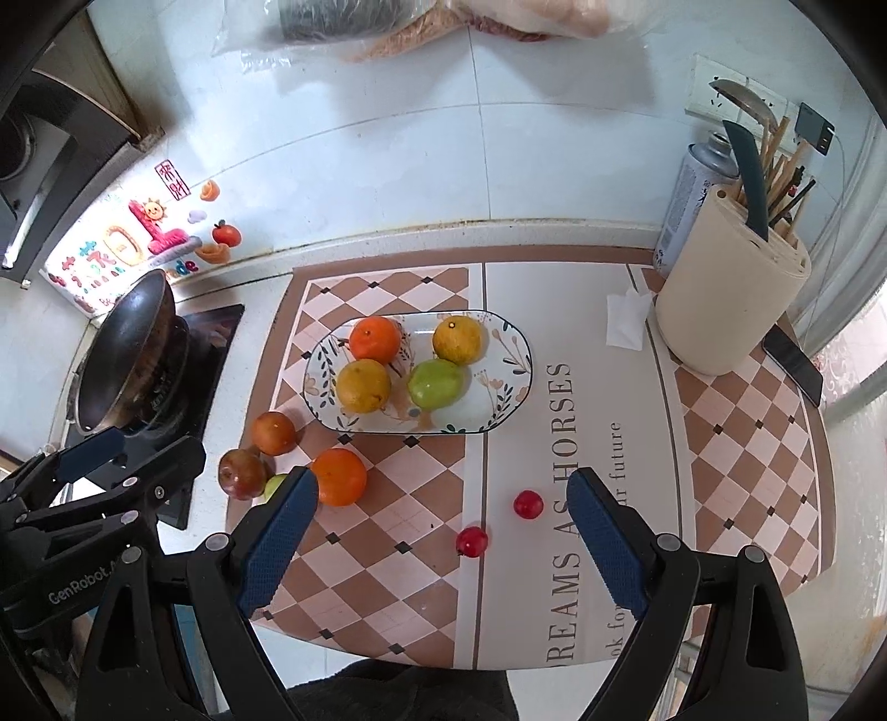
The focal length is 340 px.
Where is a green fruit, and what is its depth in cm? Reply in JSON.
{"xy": [436, 384], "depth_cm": 36.0}
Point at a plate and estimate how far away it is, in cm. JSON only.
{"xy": [500, 381], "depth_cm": 39.8}
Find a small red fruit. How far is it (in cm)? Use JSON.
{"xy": [528, 504], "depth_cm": 31.9}
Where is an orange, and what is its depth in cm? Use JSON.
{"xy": [340, 471], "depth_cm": 33.9}
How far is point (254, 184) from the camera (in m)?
0.402
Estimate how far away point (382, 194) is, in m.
0.442
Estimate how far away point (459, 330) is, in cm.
37.4
